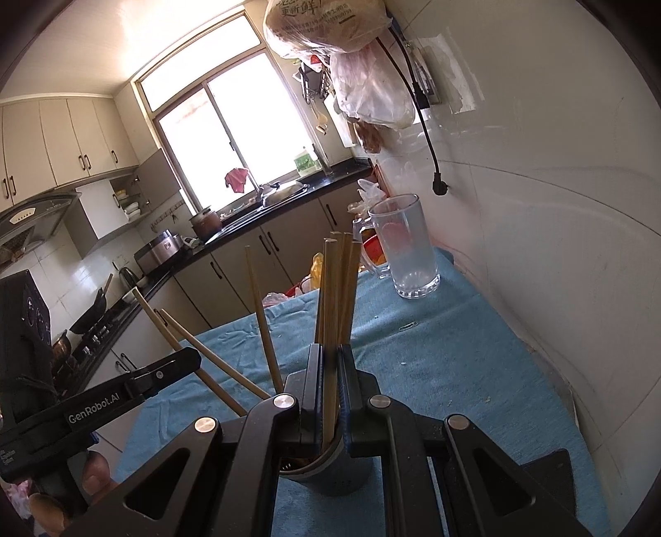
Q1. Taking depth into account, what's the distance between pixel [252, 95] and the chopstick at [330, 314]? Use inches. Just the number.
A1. 82.9

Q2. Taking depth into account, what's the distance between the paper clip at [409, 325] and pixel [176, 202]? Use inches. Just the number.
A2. 83.3

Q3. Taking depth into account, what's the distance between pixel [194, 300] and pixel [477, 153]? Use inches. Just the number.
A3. 69.3

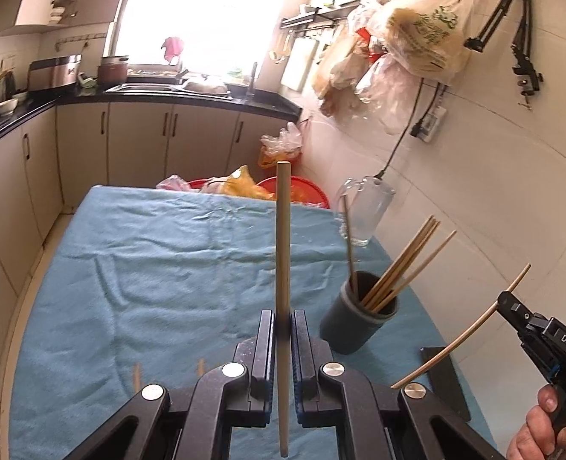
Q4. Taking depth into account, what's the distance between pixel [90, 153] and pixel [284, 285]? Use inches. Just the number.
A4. 62.8

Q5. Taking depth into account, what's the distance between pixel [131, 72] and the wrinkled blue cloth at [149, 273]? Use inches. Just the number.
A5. 72.2

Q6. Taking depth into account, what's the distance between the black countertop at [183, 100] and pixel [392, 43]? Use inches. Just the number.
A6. 42.3

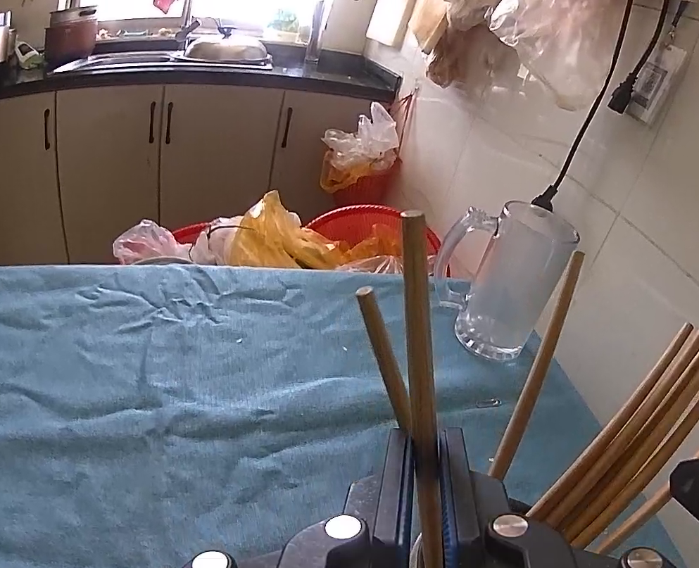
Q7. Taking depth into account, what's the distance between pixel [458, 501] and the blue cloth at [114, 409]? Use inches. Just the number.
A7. 11.8

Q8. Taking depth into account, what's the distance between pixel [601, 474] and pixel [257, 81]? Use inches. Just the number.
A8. 50.5

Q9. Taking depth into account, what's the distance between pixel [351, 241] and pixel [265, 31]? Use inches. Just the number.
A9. 47.8

